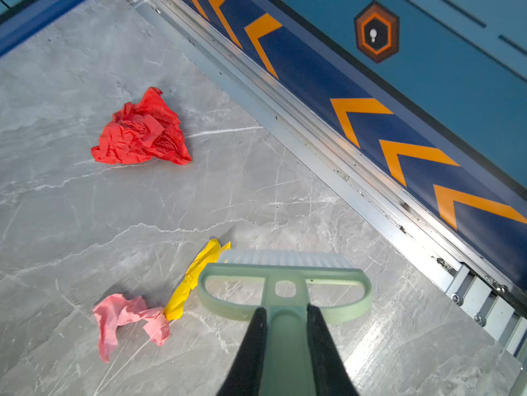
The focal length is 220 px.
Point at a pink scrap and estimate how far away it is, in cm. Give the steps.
Position in the image: (117, 311)
Opposite edges: (100, 331), (162, 312)
Size in the image = √((162 - 100)² + (331 - 312)²) = 65 px
Real size ≈ 6.4 cm
Distance = focal length × real size / size in the image = 220 × 6.4 / 65 = 21.7 cm
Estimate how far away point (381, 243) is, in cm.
25.2
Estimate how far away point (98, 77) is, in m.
0.302
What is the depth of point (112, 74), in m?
0.303
